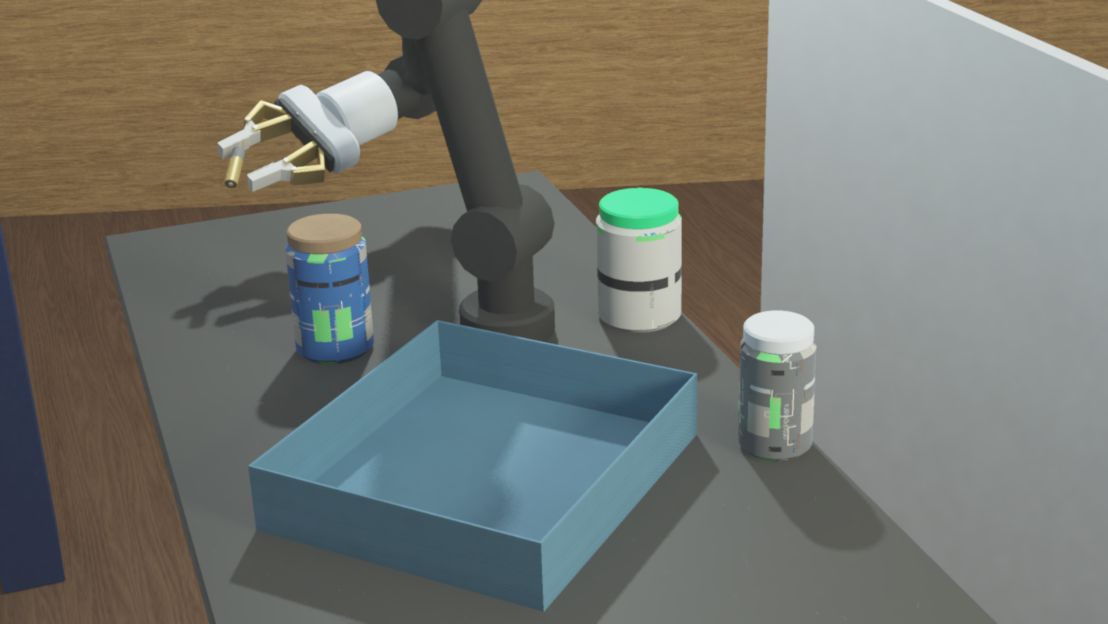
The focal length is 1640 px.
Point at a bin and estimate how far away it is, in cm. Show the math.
Position in the image: (478, 461)
Edge pixels: (299, 426), (642, 497)
Apparent span = sqrt((642 - 299)^2 + (497 - 426)^2) = 350 px
True span: about 30.2 cm
Distance = focal length * true span / apparent span = 1640 * 30.2 / 350 = 141.5 cm
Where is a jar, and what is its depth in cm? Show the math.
Position in the image: (329, 288)
Edge pixels: (322, 214), (337, 363)
Apparent span = sqrt((337 - 322)^2 + (363 - 214)^2) = 150 px
True span: about 15.1 cm
Distance = focal length * true span / apparent span = 1640 * 15.1 / 150 = 165.1 cm
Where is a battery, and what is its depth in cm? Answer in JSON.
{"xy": [234, 167], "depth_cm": 178.7}
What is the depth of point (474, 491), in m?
1.427
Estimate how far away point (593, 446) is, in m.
1.491
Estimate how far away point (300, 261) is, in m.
1.612
